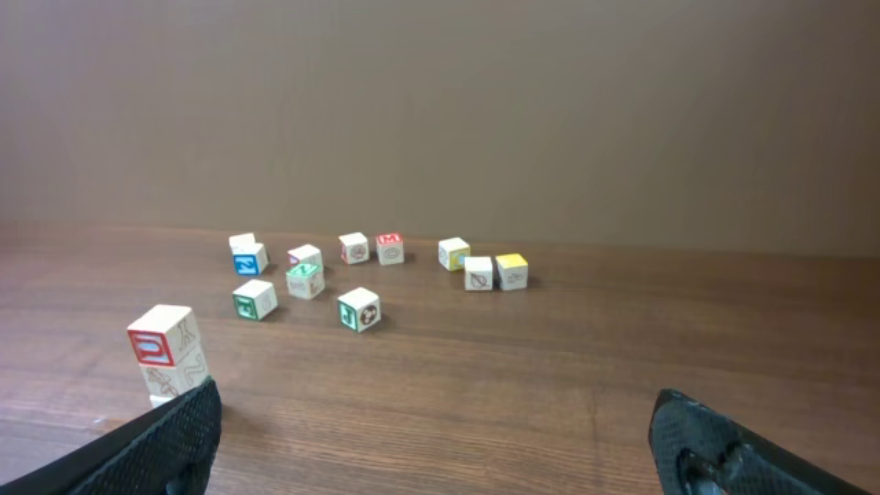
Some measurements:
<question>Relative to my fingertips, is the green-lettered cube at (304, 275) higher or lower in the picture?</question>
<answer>Higher.</answer>
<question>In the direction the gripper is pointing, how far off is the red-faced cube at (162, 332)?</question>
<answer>172 millimeters.</answer>
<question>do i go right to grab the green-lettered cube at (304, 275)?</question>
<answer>No.</answer>
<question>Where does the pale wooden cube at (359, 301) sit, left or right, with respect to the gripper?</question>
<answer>Left.</answer>
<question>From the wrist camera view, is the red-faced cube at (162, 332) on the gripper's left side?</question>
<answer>Yes.</answer>
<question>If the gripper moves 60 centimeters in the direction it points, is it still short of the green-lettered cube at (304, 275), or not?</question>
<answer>No.</answer>
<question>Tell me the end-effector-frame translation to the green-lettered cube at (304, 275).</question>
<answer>Left 148 millimeters / down 164 millimeters / forward 364 millimeters.</answer>
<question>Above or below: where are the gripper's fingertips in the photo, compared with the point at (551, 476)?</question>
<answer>Above.</answer>
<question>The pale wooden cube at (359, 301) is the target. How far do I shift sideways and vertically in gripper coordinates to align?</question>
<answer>Left 78 millimeters / down 163 millimeters.</answer>
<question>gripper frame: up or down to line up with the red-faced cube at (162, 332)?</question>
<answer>Down.</answer>
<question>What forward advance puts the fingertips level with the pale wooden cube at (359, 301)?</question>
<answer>308 millimeters.</answer>
